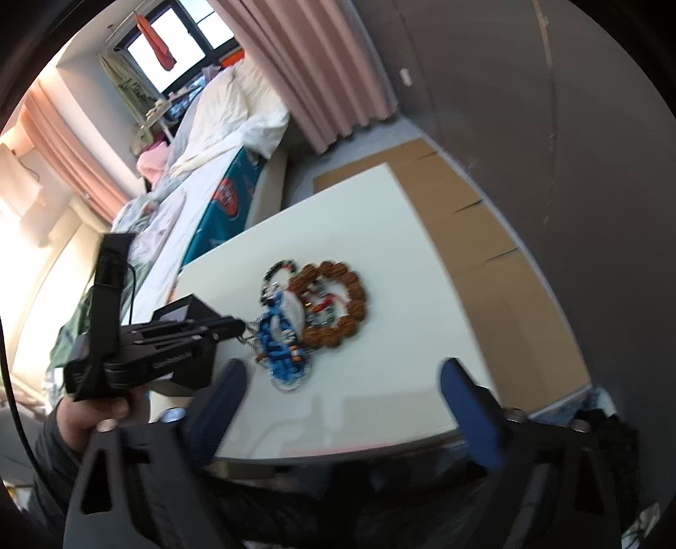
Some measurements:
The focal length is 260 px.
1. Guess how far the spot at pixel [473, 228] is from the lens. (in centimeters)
77.1
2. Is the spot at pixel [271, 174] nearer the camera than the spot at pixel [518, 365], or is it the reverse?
spot at pixel [518, 365]
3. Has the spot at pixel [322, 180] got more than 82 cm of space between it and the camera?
Yes
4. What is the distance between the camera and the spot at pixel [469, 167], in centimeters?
85.3
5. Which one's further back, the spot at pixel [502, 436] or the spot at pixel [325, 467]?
spot at pixel [325, 467]
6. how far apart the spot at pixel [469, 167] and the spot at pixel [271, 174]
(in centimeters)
91.1
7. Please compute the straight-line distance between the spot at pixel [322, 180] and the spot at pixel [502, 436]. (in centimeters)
146.1
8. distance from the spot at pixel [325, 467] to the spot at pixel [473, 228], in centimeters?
84.0
